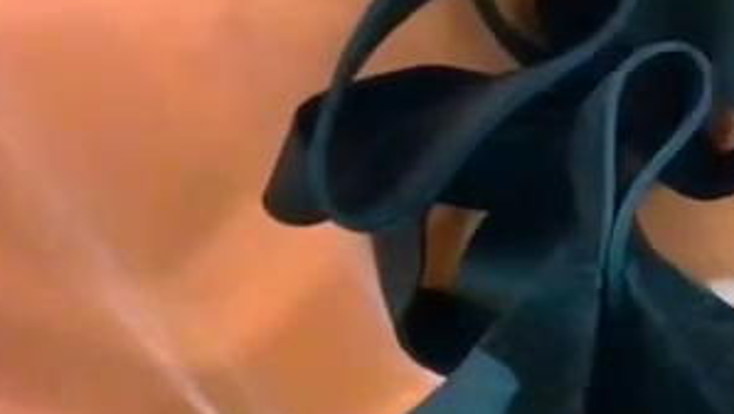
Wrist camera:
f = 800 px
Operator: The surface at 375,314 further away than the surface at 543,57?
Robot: Yep.
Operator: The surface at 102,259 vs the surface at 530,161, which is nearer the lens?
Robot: It looks like the surface at 530,161 is nearer.
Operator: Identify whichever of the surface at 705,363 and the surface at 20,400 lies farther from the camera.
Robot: The surface at 20,400 is the more distant one.
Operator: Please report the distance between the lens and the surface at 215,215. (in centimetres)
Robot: 17.3 cm from the camera.
